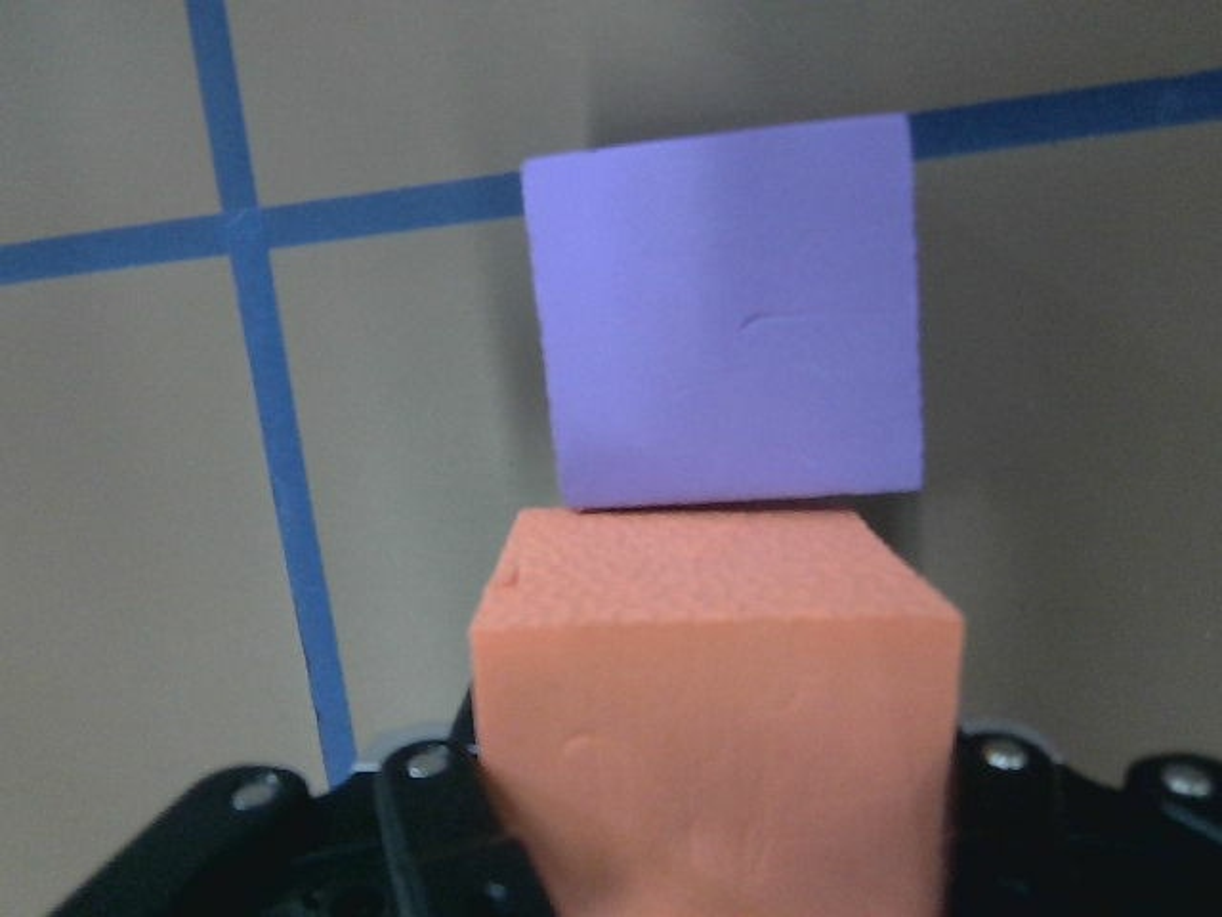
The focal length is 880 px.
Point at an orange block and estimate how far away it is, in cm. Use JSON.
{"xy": [718, 736], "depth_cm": 11.0}
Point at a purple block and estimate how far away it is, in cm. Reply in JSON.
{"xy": [726, 337], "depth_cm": 13.8}
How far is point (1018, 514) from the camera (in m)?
0.196
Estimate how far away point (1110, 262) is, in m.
0.189
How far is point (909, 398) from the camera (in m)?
0.138
